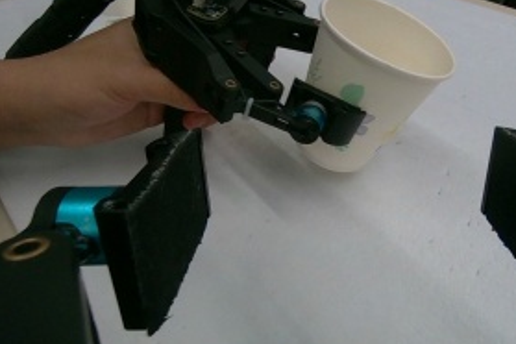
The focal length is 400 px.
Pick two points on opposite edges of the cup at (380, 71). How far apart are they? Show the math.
Actual span ≈ 9.9 cm
Edges: (362, 167), (393, 5)
Span in the image = √((393 − 362)² + (167 − 5)²) = 165 px
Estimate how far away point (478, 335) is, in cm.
18.6
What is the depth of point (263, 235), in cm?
22.8
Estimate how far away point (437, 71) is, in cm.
23.0
